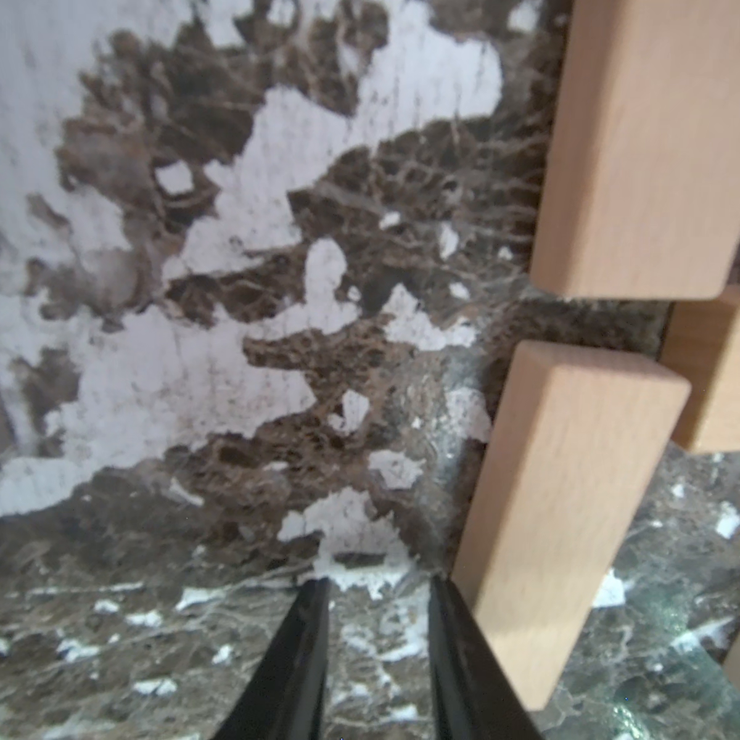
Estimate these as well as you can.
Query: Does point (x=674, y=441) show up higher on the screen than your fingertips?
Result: yes
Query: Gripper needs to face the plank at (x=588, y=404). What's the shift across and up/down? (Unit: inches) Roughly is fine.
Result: right 1 inch / up 2 inches
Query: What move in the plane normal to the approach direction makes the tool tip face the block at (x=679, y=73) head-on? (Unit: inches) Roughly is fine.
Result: right 2 inches / up 4 inches
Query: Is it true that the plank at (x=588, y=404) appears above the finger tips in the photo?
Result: yes
